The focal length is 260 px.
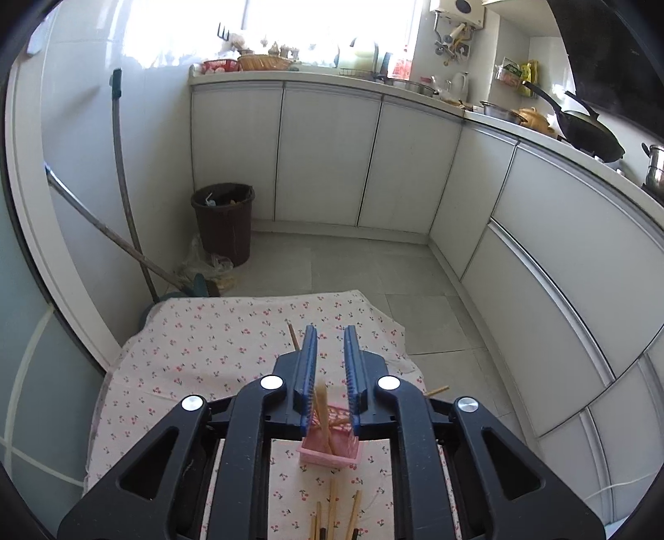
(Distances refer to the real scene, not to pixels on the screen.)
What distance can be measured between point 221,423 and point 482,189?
42.58 inches

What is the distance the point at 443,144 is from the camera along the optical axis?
3.257ft

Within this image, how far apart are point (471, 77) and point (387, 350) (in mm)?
1687

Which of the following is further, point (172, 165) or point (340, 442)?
point (172, 165)

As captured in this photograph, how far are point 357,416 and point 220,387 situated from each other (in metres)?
0.401

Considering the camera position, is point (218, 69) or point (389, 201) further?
point (389, 201)

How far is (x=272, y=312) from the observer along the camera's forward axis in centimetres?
52.3

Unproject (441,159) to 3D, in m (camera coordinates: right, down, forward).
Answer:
(0.512, -0.522, 1.042)

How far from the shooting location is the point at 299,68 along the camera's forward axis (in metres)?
1.117

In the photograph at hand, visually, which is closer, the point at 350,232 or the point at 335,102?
the point at 335,102

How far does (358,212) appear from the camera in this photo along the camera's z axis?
1.204 meters

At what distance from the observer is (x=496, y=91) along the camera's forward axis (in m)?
0.958

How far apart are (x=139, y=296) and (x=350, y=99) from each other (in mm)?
1052

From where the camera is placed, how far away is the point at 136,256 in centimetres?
47.0

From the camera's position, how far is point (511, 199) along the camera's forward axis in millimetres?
695

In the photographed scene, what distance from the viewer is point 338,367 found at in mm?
444

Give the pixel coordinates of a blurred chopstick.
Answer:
(321, 405)

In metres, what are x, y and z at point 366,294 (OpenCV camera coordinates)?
(0.139, 0.091, 1.015)
